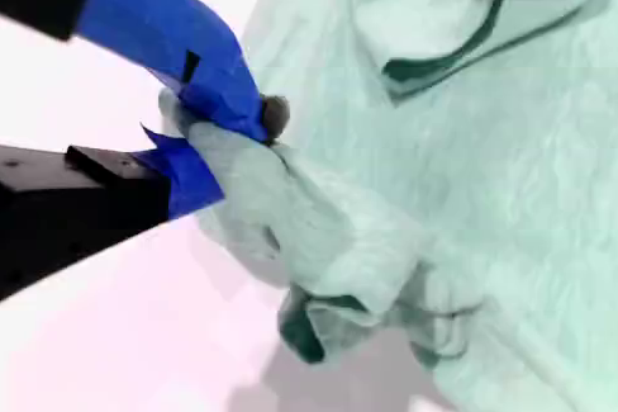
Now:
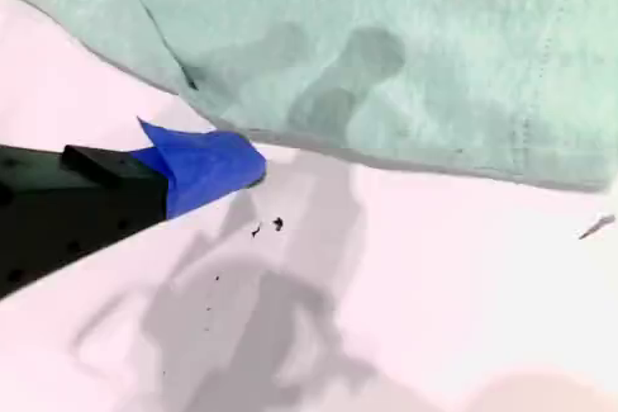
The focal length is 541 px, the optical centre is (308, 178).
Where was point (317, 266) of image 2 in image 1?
out of view
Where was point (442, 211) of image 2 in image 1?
out of view
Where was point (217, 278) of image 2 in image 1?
out of view
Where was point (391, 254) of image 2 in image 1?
out of view
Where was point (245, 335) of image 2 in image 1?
out of view
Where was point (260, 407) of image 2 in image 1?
out of view
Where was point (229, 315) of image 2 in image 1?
out of view
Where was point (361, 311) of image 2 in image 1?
out of view
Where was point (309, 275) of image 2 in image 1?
out of view
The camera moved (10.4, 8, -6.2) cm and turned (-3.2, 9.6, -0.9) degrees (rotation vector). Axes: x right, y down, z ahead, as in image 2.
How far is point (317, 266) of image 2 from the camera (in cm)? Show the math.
Same point in image 1: out of view, so can't triangulate
Depth ≈ 14.8 cm
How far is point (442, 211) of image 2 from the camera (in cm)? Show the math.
Same point in image 1: out of view, so can't triangulate
Depth ≈ 13.7 cm
